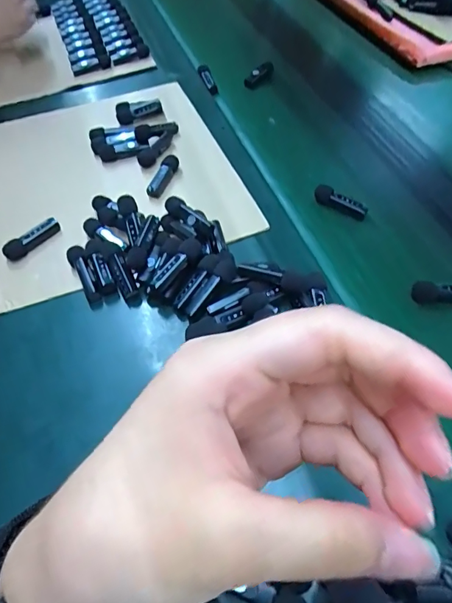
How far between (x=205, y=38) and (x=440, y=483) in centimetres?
134.1

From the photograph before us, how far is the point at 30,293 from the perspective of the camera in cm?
41.9

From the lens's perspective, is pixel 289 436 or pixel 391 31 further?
pixel 391 31

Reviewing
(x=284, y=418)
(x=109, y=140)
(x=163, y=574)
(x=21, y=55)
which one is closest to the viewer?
(x=163, y=574)

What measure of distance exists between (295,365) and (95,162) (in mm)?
526

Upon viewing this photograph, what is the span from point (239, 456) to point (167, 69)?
72.4cm

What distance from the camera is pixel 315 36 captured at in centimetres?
118.7

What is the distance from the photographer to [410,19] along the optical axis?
0.757 meters

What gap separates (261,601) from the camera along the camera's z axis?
25.4cm

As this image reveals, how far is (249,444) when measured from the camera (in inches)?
5.07

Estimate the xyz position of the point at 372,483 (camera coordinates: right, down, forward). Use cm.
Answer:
(4.2, 5.2, 11.9)

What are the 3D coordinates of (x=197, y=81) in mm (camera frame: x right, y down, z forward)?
(-44, -332, 633)

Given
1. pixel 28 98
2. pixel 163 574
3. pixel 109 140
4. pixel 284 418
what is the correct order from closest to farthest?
pixel 163 574 < pixel 284 418 < pixel 109 140 < pixel 28 98

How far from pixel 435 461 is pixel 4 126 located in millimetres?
694

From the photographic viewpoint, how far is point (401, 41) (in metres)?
0.727

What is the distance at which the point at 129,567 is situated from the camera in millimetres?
97

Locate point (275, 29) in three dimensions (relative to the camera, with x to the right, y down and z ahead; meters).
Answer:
(0.144, -0.797, 1.226)

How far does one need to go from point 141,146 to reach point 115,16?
428 millimetres

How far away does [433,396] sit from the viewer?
0.100m

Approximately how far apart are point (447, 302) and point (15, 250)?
1.471ft

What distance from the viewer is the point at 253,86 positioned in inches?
26.02

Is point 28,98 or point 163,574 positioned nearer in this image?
point 163,574

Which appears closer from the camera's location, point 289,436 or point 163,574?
point 163,574
